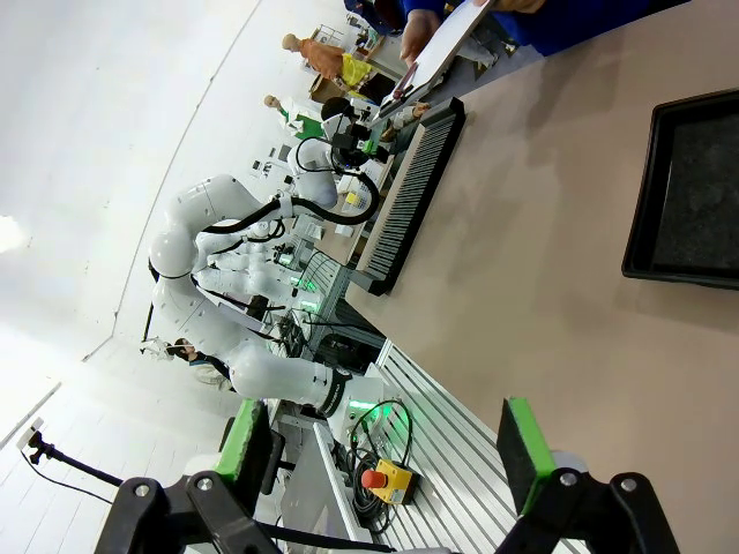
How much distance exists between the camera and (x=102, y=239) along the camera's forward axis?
4459mm

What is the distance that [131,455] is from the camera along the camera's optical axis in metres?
2.975

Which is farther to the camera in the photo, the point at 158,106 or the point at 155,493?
the point at 158,106

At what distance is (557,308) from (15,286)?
6.171m

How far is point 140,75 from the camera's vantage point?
164.58 inches

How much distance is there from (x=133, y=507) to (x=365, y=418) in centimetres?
97.0

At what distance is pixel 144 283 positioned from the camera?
4755mm

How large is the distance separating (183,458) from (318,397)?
313.0 cm

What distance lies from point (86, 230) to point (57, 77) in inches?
84.80

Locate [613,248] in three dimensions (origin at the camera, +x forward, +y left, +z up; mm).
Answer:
(379, -251, 38)

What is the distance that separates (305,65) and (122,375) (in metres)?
4.361

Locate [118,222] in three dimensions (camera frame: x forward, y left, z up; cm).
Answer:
(448.7, 315.8, 79.5)

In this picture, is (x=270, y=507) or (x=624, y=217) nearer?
(x=624, y=217)

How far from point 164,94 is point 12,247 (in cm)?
290.3

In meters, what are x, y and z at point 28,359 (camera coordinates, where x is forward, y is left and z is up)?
(3.187, 3.534, -0.759)

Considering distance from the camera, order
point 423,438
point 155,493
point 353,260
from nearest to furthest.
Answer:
point 155,493
point 423,438
point 353,260

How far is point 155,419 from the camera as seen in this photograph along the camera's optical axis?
368.0cm

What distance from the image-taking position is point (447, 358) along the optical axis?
0.601 metres

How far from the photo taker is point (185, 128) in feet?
14.793

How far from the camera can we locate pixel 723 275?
0.779 ft

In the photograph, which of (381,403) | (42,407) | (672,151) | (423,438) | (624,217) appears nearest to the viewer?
(672,151)

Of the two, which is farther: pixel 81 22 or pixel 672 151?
pixel 81 22

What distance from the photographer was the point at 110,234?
4485mm
